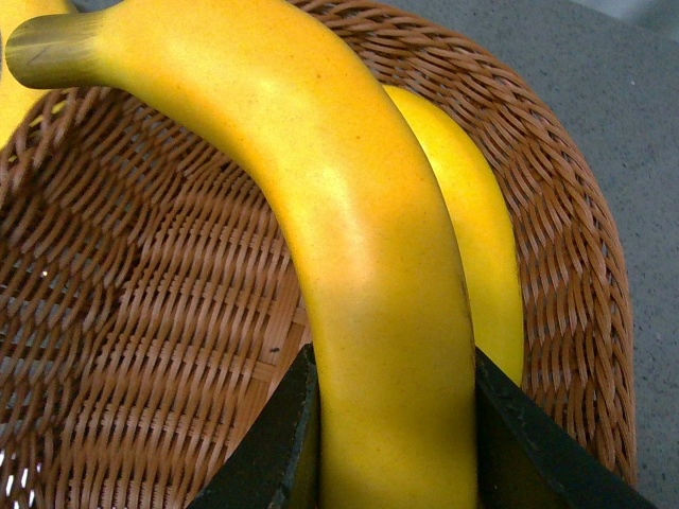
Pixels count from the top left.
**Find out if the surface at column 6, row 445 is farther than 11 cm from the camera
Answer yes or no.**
Yes

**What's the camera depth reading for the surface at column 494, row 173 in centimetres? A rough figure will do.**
Close to 24 cm.

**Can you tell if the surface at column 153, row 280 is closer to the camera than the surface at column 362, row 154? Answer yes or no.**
No

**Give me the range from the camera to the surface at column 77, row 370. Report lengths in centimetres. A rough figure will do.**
It's 18 cm away.

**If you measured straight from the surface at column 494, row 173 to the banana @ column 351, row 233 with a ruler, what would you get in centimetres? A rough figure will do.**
I get 19 cm.

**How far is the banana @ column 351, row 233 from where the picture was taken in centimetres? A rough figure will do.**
I'd say 7 cm.

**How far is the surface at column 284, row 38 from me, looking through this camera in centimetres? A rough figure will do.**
8 cm.

